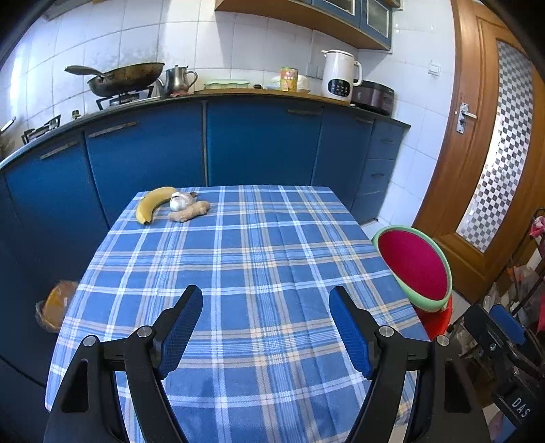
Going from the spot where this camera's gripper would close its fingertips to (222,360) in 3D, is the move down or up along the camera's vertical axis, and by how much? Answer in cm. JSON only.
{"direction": "down", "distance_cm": 11.1}

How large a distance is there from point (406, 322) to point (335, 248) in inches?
7.35

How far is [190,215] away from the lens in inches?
16.12

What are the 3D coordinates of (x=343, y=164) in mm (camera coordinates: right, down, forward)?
(376, -340, 964)

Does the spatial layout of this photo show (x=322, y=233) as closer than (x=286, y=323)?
No

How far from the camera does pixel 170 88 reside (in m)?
0.716

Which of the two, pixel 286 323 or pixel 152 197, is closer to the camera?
pixel 286 323

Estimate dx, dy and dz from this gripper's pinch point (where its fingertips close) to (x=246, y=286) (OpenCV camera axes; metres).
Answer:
(-0.030, 0.042, 0.163)

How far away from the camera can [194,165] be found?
2.063ft

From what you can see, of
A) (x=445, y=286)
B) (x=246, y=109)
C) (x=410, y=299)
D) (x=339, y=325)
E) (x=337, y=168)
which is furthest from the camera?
(x=337, y=168)

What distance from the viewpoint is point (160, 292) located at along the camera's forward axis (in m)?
0.267

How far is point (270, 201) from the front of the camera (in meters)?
0.493

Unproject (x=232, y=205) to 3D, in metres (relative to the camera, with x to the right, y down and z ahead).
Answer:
(-0.079, -0.062, 0.465)

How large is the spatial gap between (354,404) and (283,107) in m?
0.800

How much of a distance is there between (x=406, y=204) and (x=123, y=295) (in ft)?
5.165

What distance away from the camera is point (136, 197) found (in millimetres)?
486

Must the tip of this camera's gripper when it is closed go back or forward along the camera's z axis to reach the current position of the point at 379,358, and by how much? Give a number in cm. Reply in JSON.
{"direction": "back", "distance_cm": 7.0}

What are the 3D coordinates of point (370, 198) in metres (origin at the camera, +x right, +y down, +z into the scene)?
(0.683, -0.228, 1.277)

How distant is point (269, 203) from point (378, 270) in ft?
0.920

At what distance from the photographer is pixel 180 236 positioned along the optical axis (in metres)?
0.370

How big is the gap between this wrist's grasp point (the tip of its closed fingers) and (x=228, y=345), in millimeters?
140

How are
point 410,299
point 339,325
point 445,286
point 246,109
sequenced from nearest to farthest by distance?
1. point 339,325
2. point 410,299
3. point 445,286
4. point 246,109

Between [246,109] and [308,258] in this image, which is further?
[246,109]

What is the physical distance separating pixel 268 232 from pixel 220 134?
407mm

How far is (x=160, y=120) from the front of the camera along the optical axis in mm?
489

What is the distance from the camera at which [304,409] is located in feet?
0.530

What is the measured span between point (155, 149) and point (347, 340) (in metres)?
0.658
